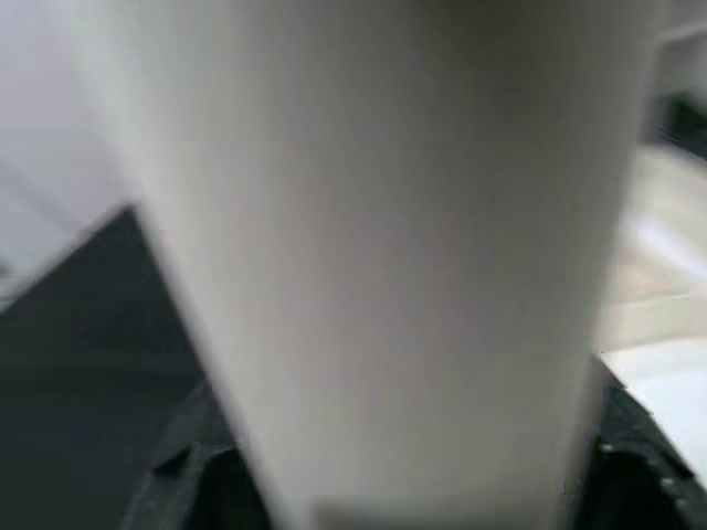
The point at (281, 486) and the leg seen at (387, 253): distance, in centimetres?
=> About 3.7 centimetres.
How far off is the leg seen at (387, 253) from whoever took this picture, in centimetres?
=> About 5.1 centimetres.
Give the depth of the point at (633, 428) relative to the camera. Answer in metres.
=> About 0.066 metres.
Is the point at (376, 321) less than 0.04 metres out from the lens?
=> Nope.
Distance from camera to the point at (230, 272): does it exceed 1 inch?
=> Yep.
